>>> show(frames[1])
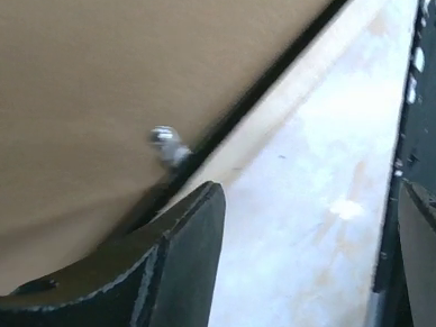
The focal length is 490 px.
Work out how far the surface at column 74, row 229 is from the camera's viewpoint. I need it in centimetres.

16

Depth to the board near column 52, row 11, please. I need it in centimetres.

13

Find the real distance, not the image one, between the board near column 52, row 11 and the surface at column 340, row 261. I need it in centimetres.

19

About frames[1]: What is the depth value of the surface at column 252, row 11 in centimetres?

16

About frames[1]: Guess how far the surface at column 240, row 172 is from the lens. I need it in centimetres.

19

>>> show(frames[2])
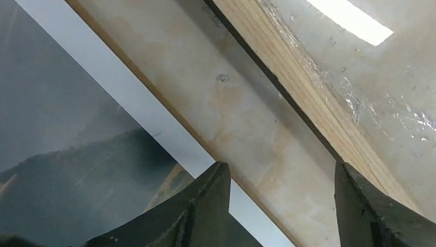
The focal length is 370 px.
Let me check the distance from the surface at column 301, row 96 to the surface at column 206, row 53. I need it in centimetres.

4

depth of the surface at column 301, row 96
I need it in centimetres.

15

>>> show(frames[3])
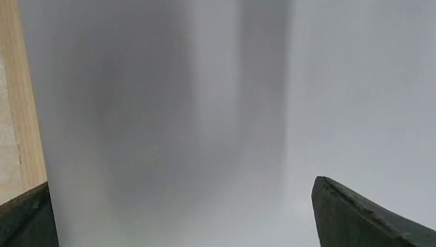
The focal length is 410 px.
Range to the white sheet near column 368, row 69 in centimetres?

19

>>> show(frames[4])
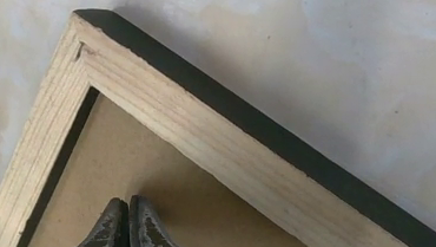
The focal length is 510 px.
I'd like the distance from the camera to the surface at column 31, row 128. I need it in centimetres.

15

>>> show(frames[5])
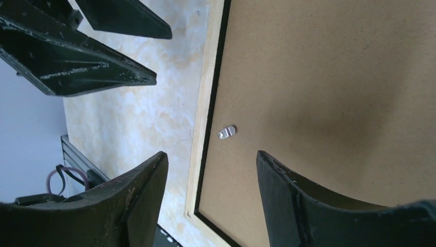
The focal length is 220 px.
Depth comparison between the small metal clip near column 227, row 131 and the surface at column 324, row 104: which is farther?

small metal clip near column 227, row 131

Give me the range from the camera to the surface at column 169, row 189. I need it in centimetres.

30

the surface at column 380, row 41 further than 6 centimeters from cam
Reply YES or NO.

YES.

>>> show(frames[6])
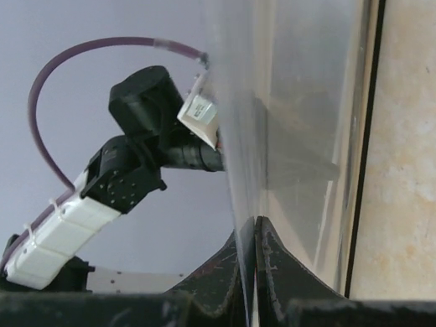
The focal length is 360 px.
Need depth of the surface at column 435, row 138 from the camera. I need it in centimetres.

26

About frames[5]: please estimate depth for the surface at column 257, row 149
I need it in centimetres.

18

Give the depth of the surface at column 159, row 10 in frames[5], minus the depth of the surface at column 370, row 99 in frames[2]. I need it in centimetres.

7

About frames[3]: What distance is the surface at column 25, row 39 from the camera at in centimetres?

18

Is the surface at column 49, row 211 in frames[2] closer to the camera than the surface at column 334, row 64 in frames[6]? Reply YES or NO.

YES.

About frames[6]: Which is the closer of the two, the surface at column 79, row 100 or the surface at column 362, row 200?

surface at column 362, row 200

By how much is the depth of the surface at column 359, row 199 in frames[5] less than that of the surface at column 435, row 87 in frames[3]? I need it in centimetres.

6

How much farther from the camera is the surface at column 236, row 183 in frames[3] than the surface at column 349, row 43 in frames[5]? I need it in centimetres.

8

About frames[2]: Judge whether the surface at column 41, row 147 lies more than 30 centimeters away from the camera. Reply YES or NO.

NO.

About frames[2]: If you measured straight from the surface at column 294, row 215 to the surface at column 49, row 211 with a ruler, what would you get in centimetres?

11

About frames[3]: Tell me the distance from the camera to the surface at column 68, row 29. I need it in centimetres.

18

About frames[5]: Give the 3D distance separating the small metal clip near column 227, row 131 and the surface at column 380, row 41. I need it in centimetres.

12

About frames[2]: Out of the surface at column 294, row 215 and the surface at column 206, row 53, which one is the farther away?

surface at column 294, row 215

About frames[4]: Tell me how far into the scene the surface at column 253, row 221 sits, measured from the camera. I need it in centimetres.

14

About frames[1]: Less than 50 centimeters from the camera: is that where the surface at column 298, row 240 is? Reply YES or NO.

YES.

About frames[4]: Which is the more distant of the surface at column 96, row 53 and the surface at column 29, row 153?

surface at column 29, row 153

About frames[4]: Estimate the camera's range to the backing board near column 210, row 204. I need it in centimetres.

14

